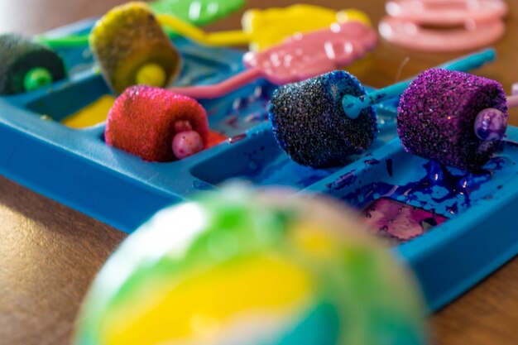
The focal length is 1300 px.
Q: At what distance from the camera does point (x=251, y=220) appear?
A: Looks like 29.2 centimetres.
Q: Give the depth of the blue roller handle seen at (x=401, y=86) relative to the camera.
A: The camera is 41.4 centimetres from the blue roller handle seen at (x=401, y=86).
Q: Estimate the distance from the camera to point (x=2, y=61).
A: It's roughly 48.4 centimetres from the lens.
Q: depth from camera for the pink toy ring seen at (x=440, y=36)
A: It's 54.9 centimetres away.
Q: Is the gap between the camera and the pink plastic object seen at (x=296, y=58) smaller than 89 centimetres?
A: yep
Q: Estimate how far from the lens the purple glitter sponge roller seen at (x=448, y=117) is.
A: Maybe 38.7 centimetres.
Q: What's the camera depth reading for point (x=352, y=135)?
A: That's 40.7 centimetres.
